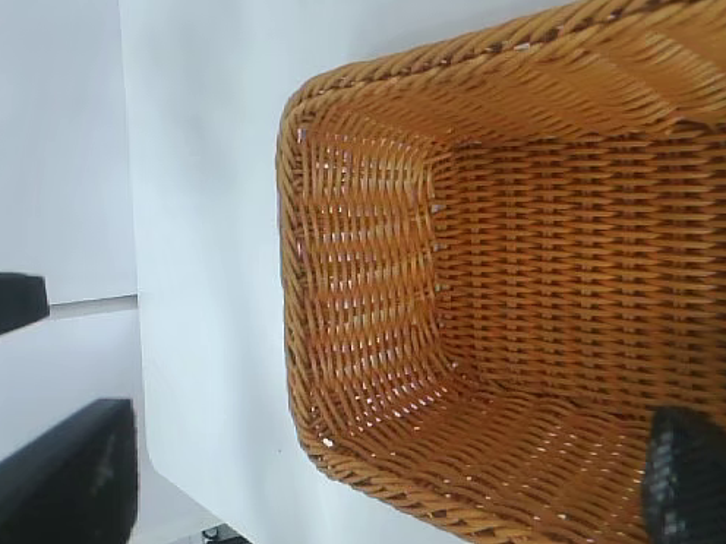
the surface at (x=551, y=249) camera depth:
33.5 cm
sensor-to-surface at (x=552, y=206) distance:
33.1 cm
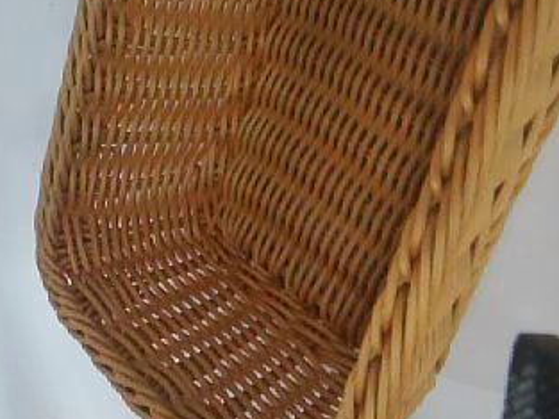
the surface at (x=88, y=287) camera depth:
37.1 cm
sensor-to-surface at (x=216, y=241) distance:
40.3 cm
